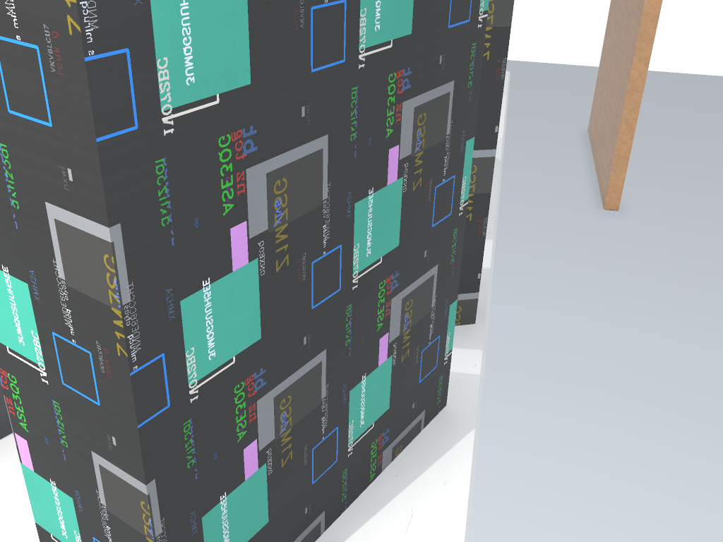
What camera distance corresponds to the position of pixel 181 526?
22.0 cm

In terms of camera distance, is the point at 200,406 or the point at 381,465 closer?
the point at 200,406

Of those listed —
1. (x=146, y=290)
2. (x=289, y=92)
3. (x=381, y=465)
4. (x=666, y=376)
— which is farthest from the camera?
(x=666, y=376)

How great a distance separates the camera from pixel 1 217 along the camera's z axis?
19.0 centimetres

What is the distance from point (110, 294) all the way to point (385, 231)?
0.373 ft

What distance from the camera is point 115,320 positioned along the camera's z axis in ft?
0.584

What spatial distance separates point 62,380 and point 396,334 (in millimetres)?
132

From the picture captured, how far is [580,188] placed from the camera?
2929mm

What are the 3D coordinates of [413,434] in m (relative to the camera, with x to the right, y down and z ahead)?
(0.023, 0.073, 0.344)

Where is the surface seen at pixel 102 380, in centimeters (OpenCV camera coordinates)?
(-6.5, 2.7, 19.3)

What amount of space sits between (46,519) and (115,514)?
0.153 feet

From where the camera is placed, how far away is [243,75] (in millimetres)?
185

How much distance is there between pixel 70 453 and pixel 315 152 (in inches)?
4.35

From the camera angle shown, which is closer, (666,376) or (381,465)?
(381,465)

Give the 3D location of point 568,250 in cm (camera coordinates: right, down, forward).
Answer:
(65.9, -6.4, 247.3)

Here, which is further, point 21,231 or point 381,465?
point 381,465

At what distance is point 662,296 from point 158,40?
2.271 metres

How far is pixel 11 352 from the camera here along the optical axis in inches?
8.53

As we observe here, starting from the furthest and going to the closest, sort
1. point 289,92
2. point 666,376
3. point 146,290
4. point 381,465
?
point 666,376 → point 381,465 → point 289,92 → point 146,290

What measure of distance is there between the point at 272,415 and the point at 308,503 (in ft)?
0.183

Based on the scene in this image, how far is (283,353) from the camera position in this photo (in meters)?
0.236

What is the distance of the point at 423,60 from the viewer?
0.253 meters

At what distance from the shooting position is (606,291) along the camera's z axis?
7.402ft
